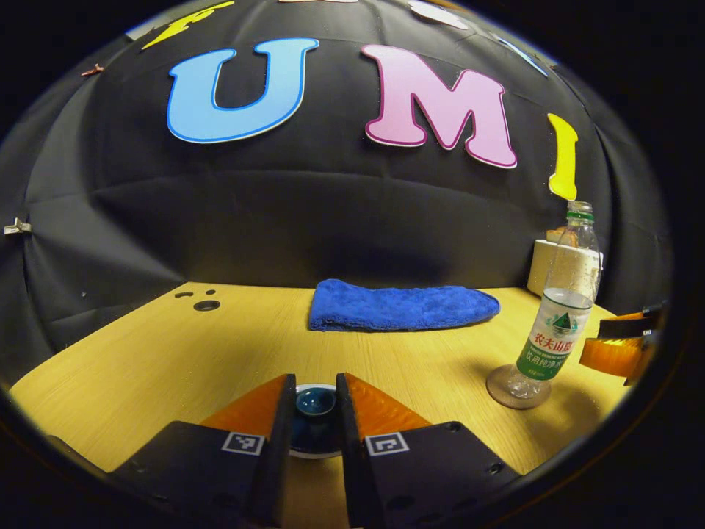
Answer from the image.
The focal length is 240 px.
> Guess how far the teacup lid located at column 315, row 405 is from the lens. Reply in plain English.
I'd say 11.4 centimetres.
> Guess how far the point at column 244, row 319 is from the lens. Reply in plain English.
I'd say 35.9 centimetres.
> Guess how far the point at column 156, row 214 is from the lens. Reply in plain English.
I'd say 37.2 centimetres.
